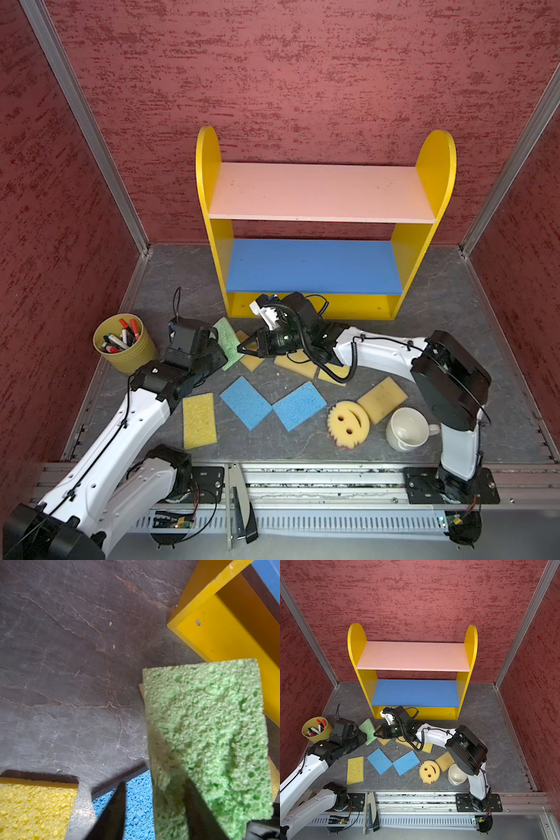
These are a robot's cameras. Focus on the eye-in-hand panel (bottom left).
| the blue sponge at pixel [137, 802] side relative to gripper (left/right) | left |
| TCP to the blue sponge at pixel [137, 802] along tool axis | 2.5 inches |
